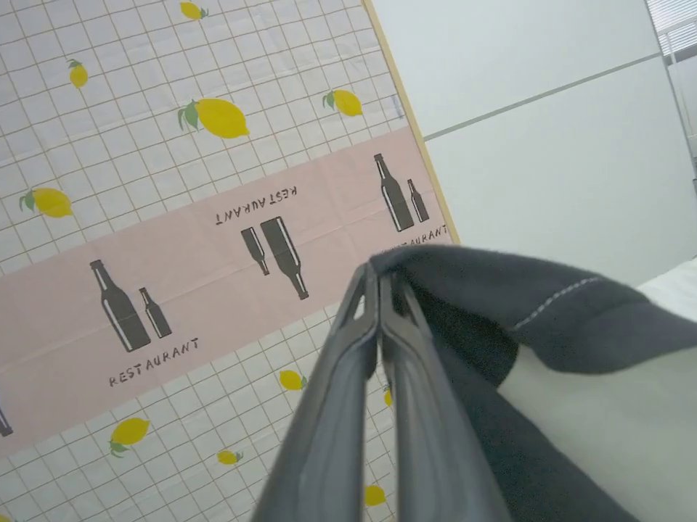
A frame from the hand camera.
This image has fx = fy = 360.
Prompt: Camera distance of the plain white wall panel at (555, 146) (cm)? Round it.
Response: 116 cm

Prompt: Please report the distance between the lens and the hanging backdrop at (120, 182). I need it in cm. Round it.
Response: 68 cm

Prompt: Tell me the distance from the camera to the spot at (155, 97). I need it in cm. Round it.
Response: 68 cm

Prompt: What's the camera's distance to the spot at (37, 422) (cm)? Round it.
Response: 67 cm

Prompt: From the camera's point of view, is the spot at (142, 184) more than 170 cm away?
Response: No

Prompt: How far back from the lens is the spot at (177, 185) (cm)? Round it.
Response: 70 cm

